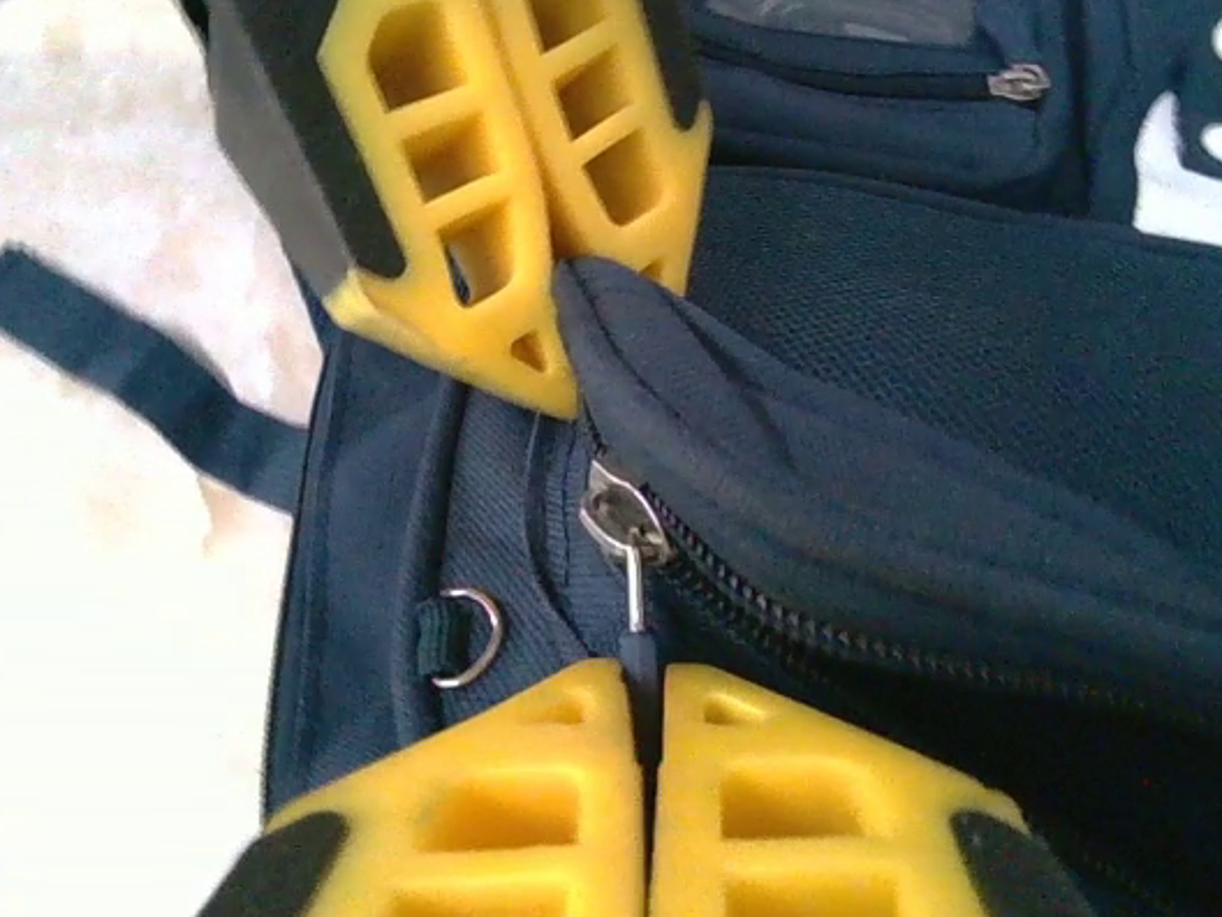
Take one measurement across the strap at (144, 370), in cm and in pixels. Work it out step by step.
True span ≈ 2.3 cm
Endpoints: (123, 403), (167, 337)
Span in pixels = √((167 − 123)² + (403 − 337)²) = 79 px
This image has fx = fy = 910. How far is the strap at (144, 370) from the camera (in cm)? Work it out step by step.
Distance = focal length × true span / span in pixels = 910 × 2.3 / 79 = 26.5 cm
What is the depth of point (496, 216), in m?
0.11
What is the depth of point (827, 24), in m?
0.27
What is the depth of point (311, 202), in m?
0.10
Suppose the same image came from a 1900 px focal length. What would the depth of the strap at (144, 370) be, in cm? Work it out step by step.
Distance = focal length × true span / span in pixels = 1900 × 2.3 / 79 = 55.3 cm
